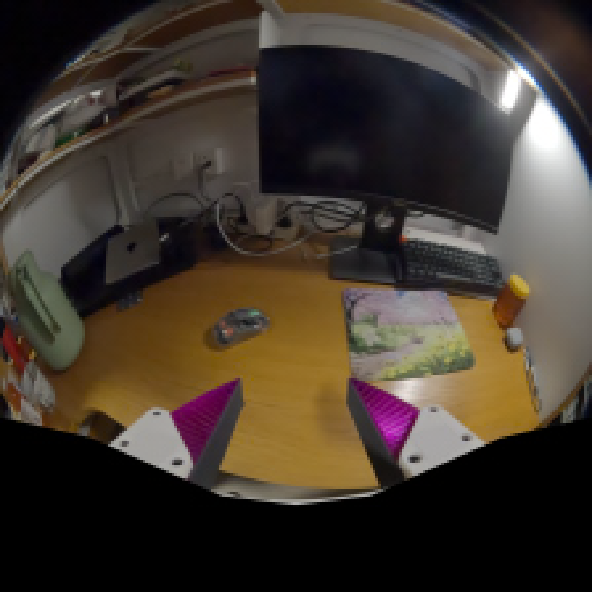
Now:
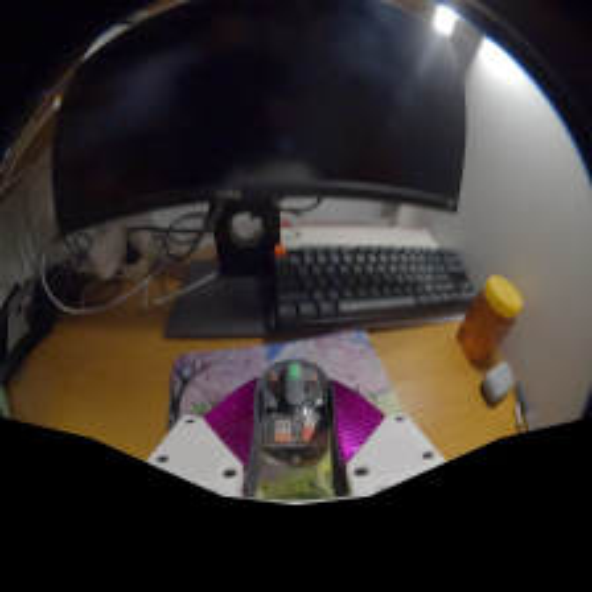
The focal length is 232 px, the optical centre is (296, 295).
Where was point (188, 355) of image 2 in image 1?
[351, 288]
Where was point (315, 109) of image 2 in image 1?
[443, 174]
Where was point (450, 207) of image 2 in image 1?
[493, 231]
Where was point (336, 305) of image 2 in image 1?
[435, 273]
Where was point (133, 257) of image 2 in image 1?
[286, 223]
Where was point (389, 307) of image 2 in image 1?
[459, 280]
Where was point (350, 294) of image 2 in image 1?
[441, 269]
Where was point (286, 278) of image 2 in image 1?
[409, 254]
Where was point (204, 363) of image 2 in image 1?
[363, 294]
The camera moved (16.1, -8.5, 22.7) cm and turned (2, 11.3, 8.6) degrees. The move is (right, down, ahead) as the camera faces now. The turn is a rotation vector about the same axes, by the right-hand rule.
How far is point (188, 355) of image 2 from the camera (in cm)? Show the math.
Same point in image 1: (351, 288)
Lens distortion: too large to triangulate
Depth by eye ≈ 27.5 cm
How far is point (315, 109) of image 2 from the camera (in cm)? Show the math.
Same point in image 1: (443, 174)
Lens distortion: too large to triangulate
Depth by eye ≈ 16.2 cm
